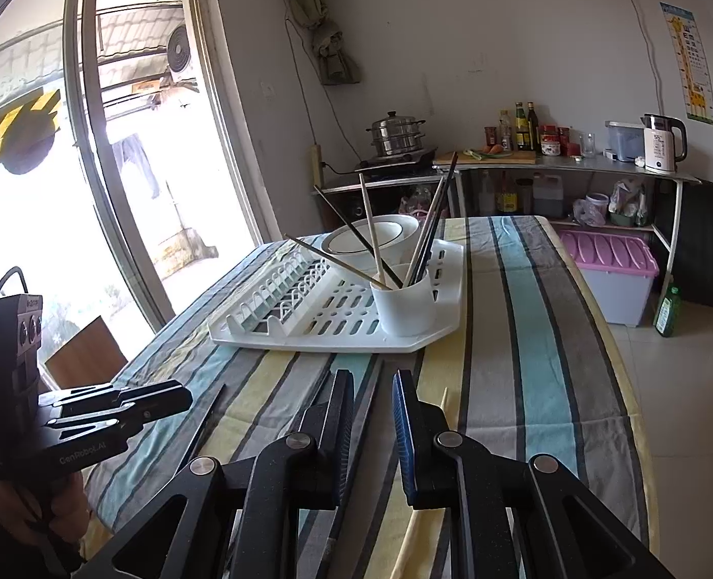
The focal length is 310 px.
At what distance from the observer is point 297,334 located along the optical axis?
411 millimetres

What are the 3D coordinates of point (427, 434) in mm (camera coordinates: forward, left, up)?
(81, -20, -41)

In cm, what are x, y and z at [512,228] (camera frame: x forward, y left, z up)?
(56.1, -30.9, 12.4)

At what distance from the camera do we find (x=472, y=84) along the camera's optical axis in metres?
1.30

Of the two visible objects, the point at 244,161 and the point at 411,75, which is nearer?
the point at 244,161

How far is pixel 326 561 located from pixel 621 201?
5.499ft

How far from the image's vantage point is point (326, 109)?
1560mm

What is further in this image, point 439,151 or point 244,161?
point 439,151

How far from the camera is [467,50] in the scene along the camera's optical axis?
120.4cm

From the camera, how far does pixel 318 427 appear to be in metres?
0.09

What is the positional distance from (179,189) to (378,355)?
3.29m

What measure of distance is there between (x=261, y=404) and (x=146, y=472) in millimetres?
169

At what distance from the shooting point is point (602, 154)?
1080mm

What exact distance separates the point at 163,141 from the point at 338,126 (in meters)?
1.98

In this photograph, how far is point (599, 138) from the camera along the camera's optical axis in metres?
1.07

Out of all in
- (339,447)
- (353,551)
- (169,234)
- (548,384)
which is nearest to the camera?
(339,447)

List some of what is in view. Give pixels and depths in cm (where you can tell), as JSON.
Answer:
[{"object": "white utensil cup", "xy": [404, 306], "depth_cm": 32.9}, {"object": "black chopstick", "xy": [352, 469]}]

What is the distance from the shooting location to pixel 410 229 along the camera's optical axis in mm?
459
